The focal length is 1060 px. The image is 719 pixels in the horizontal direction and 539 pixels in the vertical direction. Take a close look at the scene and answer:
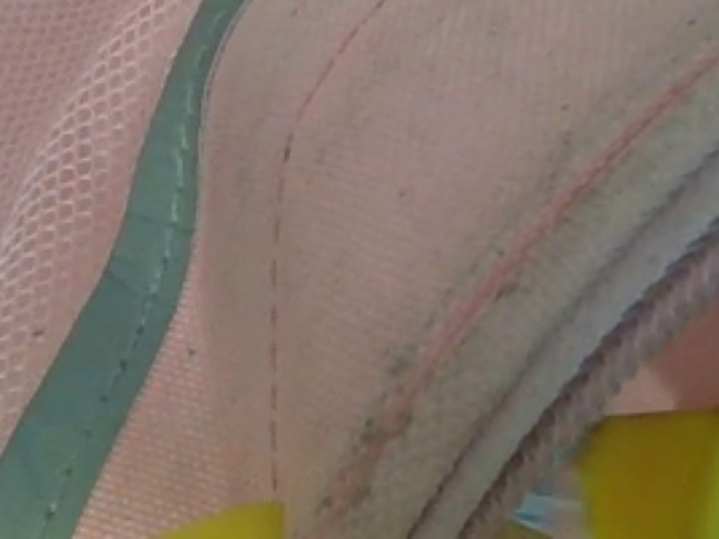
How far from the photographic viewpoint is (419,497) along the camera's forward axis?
0.226 ft

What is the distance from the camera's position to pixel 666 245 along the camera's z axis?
0.067 m

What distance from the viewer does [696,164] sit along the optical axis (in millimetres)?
67

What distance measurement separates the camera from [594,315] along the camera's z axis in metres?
0.067

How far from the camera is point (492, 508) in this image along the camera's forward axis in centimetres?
7.0
